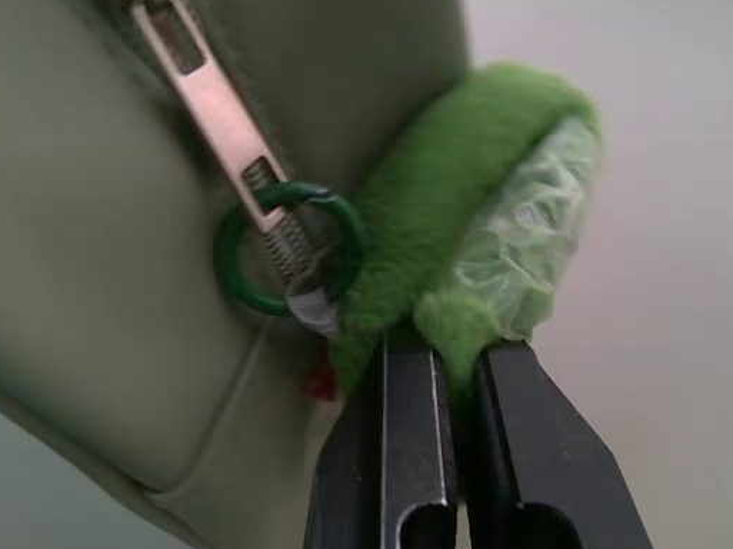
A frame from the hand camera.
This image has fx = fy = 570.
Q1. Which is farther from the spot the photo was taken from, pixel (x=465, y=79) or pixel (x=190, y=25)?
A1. Pixel (x=465, y=79).

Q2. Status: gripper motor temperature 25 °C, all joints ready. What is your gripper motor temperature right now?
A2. 25 °C

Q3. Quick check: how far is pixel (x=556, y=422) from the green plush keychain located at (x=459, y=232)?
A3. 0.034 m.

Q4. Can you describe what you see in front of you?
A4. My dark gripper jaws are at a fuzzy green item with a clear plastic-like part, beside a grayish-green pouch with a zipper pull and a green ring.

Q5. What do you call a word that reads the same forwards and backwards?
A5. A word that reads the same in both directions is called a palindrome.

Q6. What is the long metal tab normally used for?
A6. Opening and closing a zipper

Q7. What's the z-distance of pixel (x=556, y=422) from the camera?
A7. 0.064 m.

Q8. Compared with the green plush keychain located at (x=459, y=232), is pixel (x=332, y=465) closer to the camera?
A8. Yes.

